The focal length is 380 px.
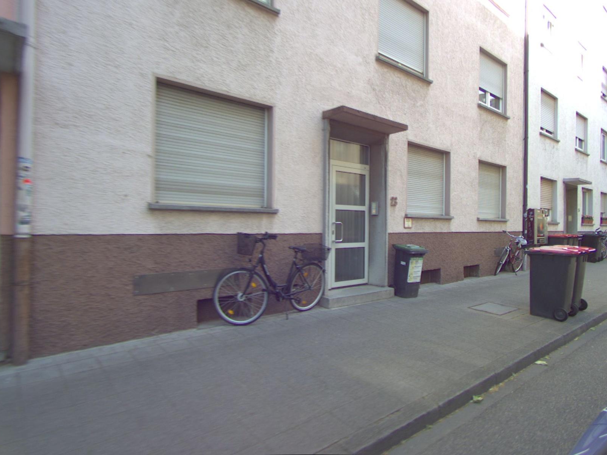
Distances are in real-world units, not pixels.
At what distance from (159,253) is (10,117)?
1.86m

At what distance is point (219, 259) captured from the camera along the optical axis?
484 centimetres

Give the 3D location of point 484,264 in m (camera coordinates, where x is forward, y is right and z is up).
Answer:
(9.34, 4.53, -0.88)

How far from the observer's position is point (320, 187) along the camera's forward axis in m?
5.92

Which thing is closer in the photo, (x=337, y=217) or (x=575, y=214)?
(x=337, y=217)

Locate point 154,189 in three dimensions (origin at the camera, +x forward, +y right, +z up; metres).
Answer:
(4.51, -1.77, 0.44)

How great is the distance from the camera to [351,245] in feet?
21.9

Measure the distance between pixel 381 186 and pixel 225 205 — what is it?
320 centimetres

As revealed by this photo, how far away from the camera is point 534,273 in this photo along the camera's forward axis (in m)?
5.80

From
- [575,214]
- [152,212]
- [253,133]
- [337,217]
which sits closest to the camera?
[152,212]

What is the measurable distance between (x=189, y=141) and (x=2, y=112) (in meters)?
1.81

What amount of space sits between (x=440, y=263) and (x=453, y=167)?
212 centimetres

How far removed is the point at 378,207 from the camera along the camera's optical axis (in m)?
6.85

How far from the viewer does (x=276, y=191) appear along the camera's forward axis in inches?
214

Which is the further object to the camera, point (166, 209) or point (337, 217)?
point (337, 217)

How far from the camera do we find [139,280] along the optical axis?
4231mm

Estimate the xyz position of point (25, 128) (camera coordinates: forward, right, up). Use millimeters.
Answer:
(3524, -2561, 880)

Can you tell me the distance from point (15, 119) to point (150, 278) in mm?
1933

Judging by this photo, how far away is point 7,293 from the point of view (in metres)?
3.51

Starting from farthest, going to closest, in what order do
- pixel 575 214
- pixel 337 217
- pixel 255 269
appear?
pixel 575 214
pixel 337 217
pixel 255 269

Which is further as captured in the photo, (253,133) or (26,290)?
(253,133)

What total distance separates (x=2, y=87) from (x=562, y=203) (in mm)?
14974

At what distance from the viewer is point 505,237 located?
1005 cm
